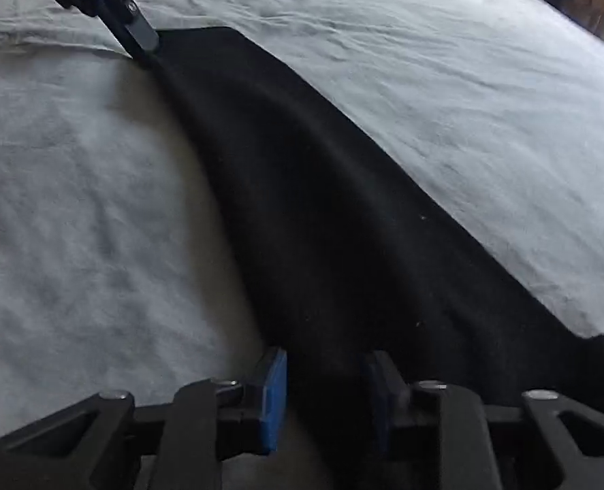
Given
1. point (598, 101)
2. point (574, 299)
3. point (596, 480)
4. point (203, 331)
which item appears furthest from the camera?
point (598, 101)

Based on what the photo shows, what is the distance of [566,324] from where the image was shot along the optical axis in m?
0.208

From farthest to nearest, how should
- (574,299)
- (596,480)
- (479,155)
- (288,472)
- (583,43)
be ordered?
(583,43) > (479,155) > (574,299) > (288,472) > (596,480)

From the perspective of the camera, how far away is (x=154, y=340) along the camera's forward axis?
158 mm

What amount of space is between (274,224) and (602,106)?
1.377ft

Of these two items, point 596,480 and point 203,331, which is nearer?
point 596,480

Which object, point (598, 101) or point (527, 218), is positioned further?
point (598, 101)

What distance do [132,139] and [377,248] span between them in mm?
143

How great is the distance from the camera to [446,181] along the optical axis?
0.309 metres

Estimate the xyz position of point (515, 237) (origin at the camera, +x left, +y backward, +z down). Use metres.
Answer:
(-0.117, -0.262, -0.004)

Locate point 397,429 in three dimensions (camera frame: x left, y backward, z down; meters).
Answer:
(-0.017, -0.086, 0.033)

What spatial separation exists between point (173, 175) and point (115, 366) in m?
0.098

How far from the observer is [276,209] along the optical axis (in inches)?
7.74

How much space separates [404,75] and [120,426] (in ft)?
1.508

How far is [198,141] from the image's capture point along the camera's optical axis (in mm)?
234

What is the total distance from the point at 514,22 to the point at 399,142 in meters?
0.565

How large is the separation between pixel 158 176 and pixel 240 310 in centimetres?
8.7

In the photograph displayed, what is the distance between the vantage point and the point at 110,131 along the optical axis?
256 mm

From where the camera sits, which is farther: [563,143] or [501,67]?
[501,67]

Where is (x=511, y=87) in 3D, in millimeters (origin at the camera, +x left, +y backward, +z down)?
(-209, -460, -158)

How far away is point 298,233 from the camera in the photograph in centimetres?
18.8

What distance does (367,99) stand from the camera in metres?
0.416

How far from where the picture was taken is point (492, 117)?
39.6 centimetres
